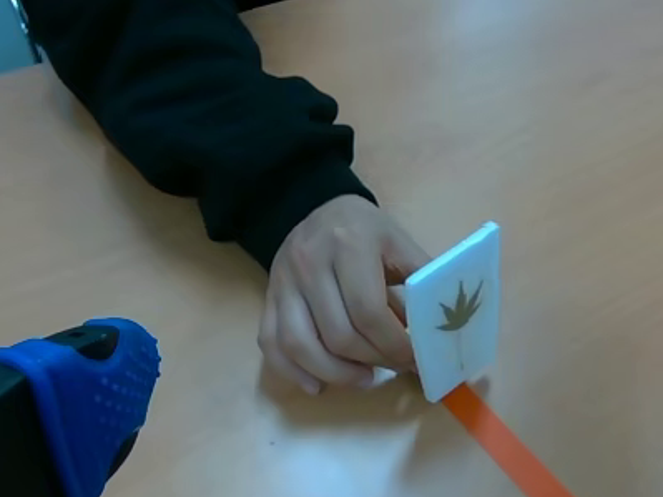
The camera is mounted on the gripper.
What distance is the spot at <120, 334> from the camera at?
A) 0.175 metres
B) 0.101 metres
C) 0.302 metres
B
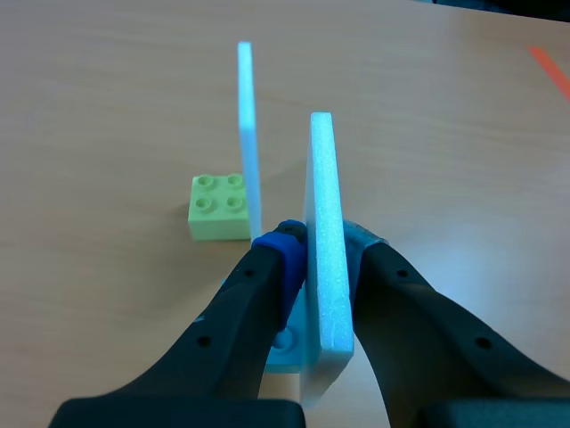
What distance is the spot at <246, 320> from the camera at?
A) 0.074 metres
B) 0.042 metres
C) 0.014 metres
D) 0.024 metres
A
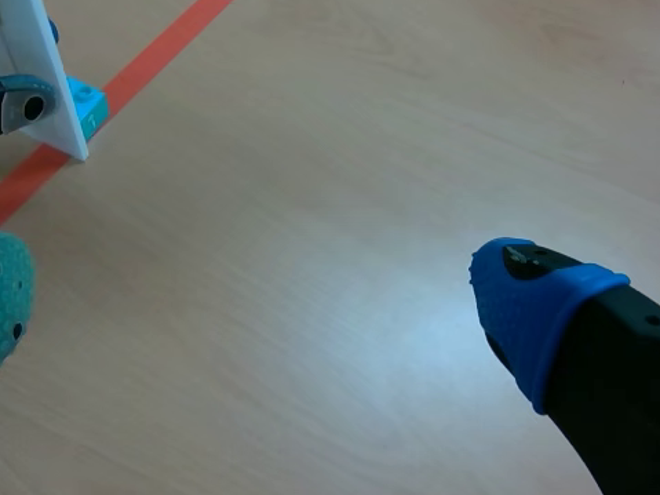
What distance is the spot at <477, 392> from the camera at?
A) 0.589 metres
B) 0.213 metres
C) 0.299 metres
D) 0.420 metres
C
